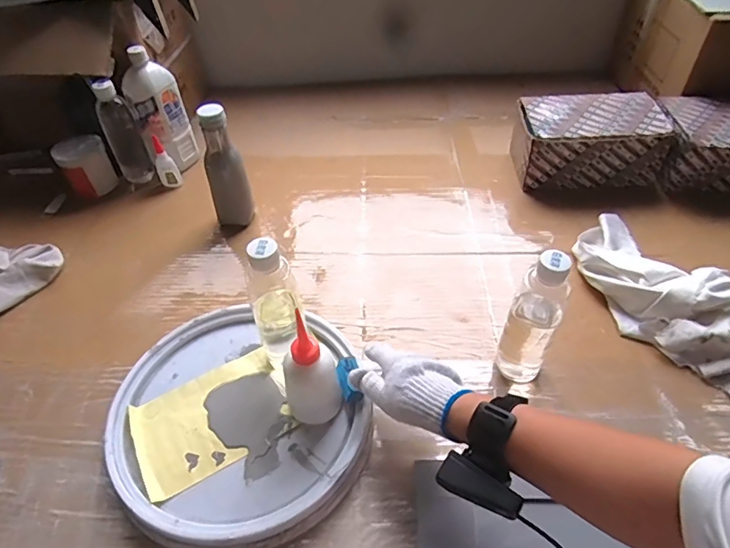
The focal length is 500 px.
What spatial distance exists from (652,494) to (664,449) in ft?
0.10

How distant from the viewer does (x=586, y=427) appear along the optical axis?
1.265ft

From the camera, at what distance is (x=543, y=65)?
4.515 ft

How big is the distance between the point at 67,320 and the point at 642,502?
75.6 centimetres

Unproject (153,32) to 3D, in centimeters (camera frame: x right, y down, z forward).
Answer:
(-40.5, -46.2, 95.6)

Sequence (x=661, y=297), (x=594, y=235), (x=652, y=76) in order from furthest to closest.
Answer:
(x=652, y=76)
(x=594, y=235)
(x=661, y=297)

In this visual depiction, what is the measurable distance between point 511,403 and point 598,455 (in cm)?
8.8

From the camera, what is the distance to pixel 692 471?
0.32 metres

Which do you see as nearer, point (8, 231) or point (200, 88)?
point (8, 231)

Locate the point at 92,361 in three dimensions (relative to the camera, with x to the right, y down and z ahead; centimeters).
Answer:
(-37.7, 12.1, 68.9)

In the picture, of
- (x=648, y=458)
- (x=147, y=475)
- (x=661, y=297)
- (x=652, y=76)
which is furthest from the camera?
(x=652, y=76)

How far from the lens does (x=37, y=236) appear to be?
859mm

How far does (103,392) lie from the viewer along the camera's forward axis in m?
0.64

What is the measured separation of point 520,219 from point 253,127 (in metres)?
0.62

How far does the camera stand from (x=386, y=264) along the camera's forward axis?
789 mm

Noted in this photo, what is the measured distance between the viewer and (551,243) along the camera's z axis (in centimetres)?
83.8

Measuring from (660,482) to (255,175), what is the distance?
86.2cm

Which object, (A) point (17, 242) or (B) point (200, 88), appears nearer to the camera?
(A) point (17, 242)

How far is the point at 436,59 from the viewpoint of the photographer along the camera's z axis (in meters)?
1.53

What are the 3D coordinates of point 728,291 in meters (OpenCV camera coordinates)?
(0.474, 0.023, 0.652)

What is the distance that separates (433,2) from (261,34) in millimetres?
604

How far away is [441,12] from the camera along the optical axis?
4.568 feet

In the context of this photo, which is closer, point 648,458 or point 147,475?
point 648,458
